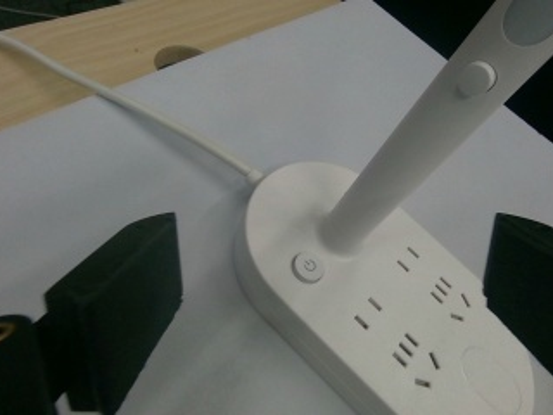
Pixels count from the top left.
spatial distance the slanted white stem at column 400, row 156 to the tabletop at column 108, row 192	0.15m
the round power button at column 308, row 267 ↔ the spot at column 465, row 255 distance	0.14m
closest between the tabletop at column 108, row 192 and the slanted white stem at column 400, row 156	the slanted white stem
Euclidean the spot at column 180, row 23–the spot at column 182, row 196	0.20m
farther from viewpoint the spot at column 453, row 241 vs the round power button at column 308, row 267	the spot at column 453, row 241
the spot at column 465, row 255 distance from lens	0.26m
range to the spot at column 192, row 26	0.34m
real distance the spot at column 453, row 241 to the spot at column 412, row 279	0.09m
